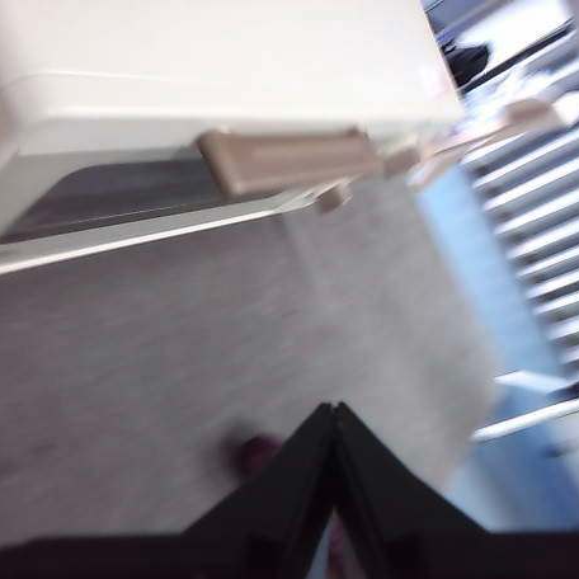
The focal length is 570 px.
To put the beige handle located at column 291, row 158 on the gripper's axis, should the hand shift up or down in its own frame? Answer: up
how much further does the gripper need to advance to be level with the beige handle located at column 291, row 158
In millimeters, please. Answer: approximately 173 millimeters
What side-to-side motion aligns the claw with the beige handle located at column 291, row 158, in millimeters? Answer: left by 20 millimeters
